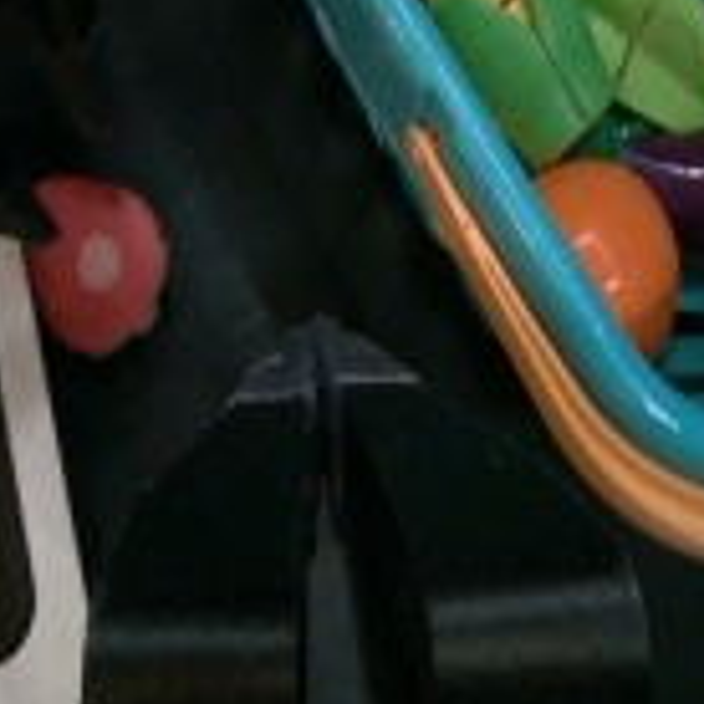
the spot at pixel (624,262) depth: 9.5 in
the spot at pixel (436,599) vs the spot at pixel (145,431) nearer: The spot at pixel (436,599)
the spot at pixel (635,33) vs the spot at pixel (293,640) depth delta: 8.1 in
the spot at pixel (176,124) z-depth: 11.7 in
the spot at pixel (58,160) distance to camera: 11.4 in
